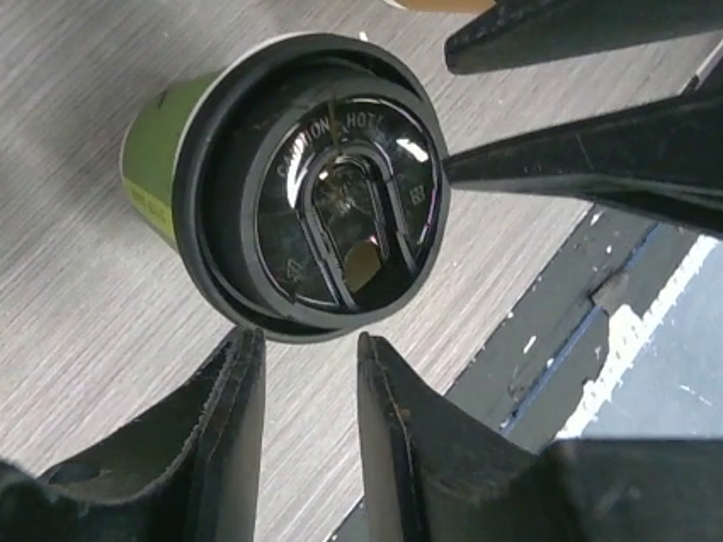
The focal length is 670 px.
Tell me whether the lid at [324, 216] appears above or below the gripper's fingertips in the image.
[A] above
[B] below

A

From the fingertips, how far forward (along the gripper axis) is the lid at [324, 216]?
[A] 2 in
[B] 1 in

A

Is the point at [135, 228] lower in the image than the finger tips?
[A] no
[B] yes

A

